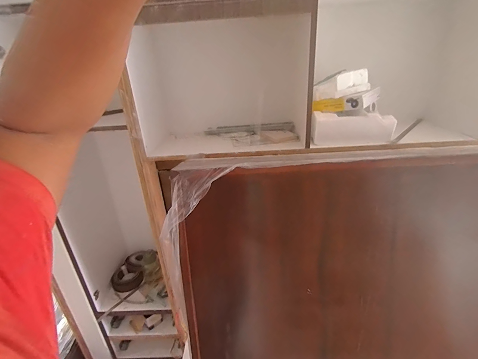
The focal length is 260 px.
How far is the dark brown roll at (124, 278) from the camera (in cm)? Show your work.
Opposite edges: (110, 278), (143, 278)
True size ≈ 20.3 cm
Size in pixels = 143 − 110 = 33 px
Distance = focal length × true size ÷ size in pixels = 260 × 20.3 ÷ 33 = 159.9 cm
